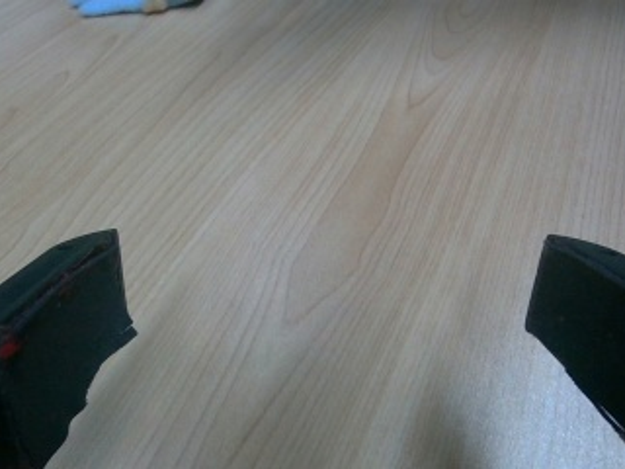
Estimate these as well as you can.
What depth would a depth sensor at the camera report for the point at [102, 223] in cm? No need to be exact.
From where the picture was taken, the point at [102, 223] is about 18 cm away.
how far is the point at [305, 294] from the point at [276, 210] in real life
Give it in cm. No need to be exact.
In the real scene, the point at [276, 210] and the point at [305, 294] are separated by 4 cm, point to point.
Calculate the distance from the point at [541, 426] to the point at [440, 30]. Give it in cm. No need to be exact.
The distance of the point at [541, 426] from the point at [440, 30] is about 22 cm.
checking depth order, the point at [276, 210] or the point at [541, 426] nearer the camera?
Measured from the camera, the closer of the point at [276, 210] and the point at [541, 426] is the point at [541, 426].
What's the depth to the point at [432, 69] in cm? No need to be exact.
The distance from the camera to the point at [432, 69] is 23 cm.
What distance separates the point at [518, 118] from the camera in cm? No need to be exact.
Along the camera's viewing axis, the point at [518, 118] is 20 cm out.
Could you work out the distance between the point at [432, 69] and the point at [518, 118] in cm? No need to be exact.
Straight-line distance, the point at [432, 69] to the point at [518, 118]: 6 cm.
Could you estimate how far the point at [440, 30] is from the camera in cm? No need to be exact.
The camera sees the point at [440, 30] at a depth of 26 cm.
